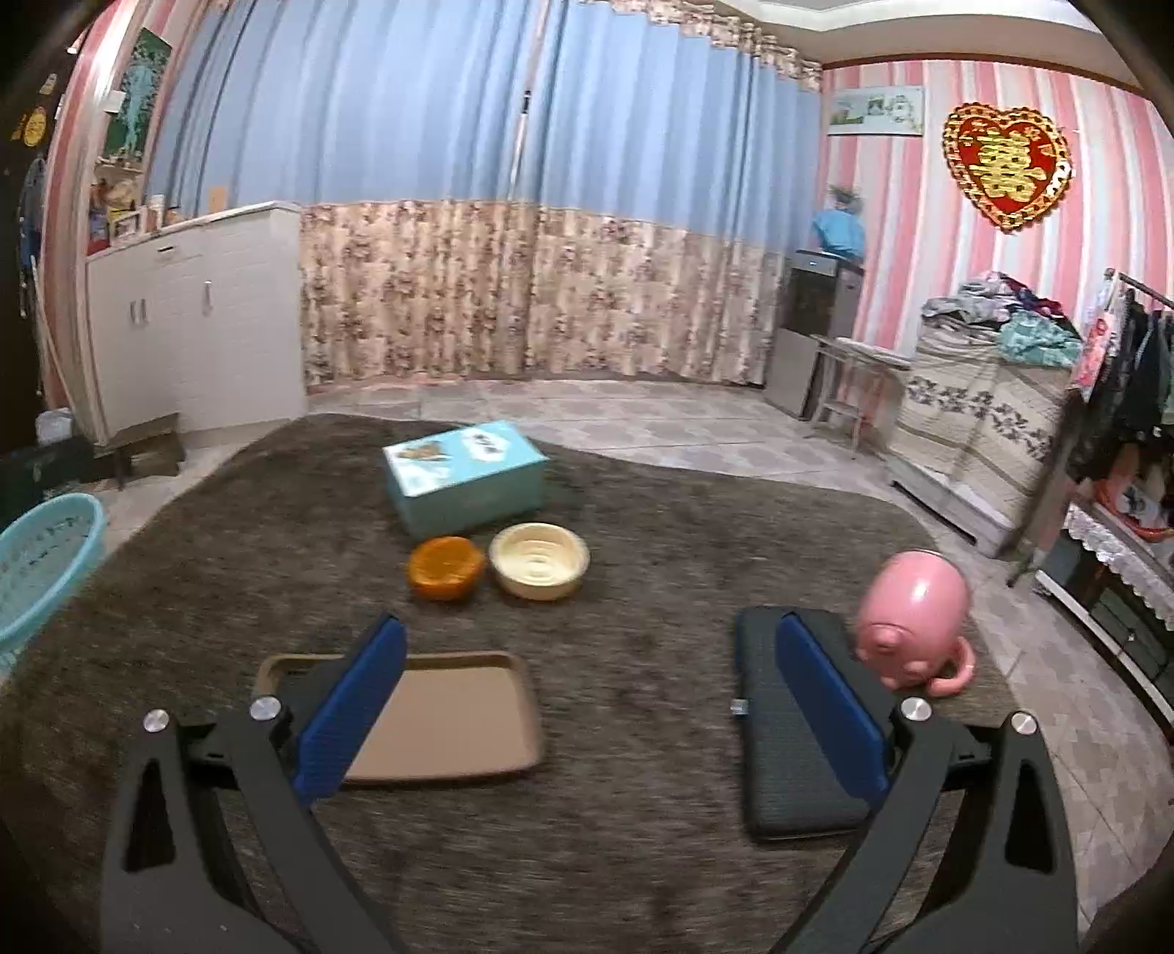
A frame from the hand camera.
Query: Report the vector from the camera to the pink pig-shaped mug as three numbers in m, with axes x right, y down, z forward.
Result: [0.200, 0.077, 0.213]
